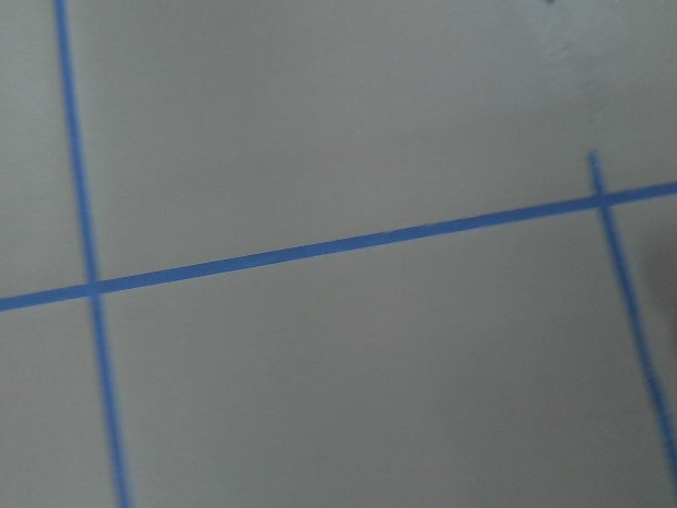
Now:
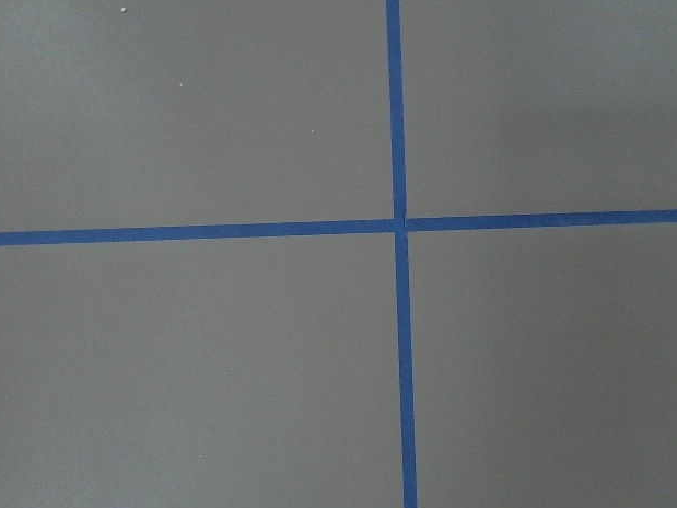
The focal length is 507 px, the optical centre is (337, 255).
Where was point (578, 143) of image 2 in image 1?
[252, 191]
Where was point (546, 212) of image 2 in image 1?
[229, 259]
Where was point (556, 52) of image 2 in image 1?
[223, 112]
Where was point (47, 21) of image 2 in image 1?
out of view
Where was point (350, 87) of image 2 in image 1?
[40, 169]
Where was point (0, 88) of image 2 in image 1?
out of view
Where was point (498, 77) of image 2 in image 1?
[172, 141]
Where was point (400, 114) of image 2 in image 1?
[87, 187]
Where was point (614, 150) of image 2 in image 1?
[286, 192]
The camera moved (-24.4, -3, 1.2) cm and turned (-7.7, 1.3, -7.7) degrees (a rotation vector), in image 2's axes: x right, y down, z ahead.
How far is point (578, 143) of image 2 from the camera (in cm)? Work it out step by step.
In image 1: (252, 191)
Lens distortion: small
With the camera's turn undone = (252, 191) rotated by (7.7, -1.3, 7.7) degrees = (252, 108)
Parallax in x = 252 - 578 = -326 px
Pixels from centre = 252 - 337 = -85 px
Depth = (focal length × move right - pixels from centre × move ahead) / parallax = (507 × (-24.4) - (-85) × 1.2) / (-326) = (-12370.8 - (-102)) / (-326) = -12268.8 / (-326) = 37.6 cm
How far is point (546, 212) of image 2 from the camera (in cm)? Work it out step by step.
In image 1: (229, 259)
Lens distortion: small
With the camera's turn undone = (229, 259) rotated by (7.7, -1.3, 7.7) degrees = (221, 175)
Parallax in x = 221 - 546 = -325 px
Pixels from centre = 221 - 337 = -116 px
Depth = (focal length × move right - pixels from centre × move ahead) / parallax = (507 × (-24.4) - (-116) × 1.2) / (-325) = (-12370.8 - (-139.2)) / (-325) = -12231.6 / (-325) = 37.6 cm
